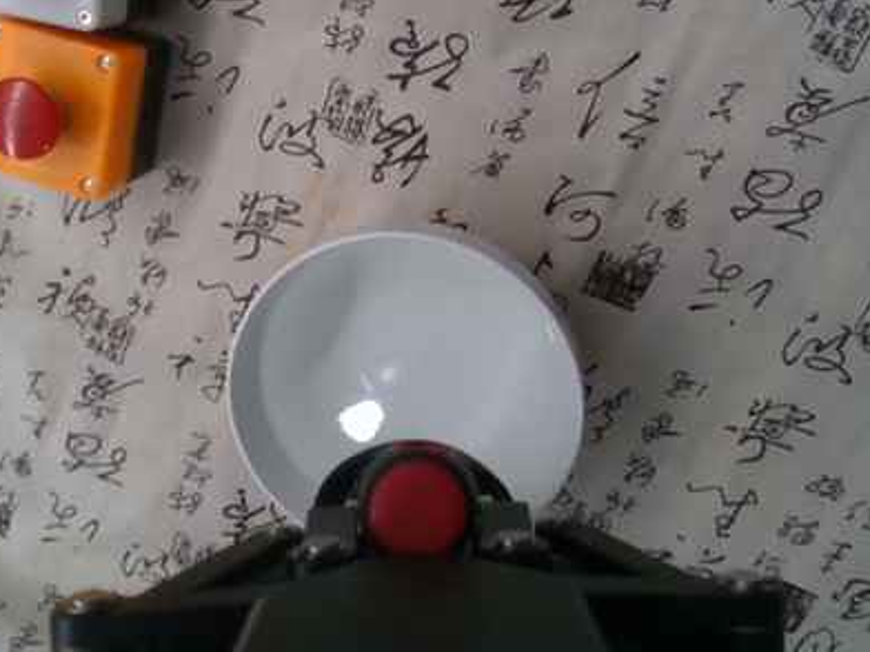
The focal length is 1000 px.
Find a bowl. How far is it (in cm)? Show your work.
Location: (400, 342)
Edges: (228, 379), (577, 366)
Size in pixels = √((577 - 228)² + (379 - 366)²) = 349 px
Physical size ≈ 17.9 cm
Depth = focal length × physical size / size in pixels = 1000 × 17.9 / 349 = 51.3 cm
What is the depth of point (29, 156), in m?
0.495
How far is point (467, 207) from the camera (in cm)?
54.9
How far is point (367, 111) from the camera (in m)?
0.542
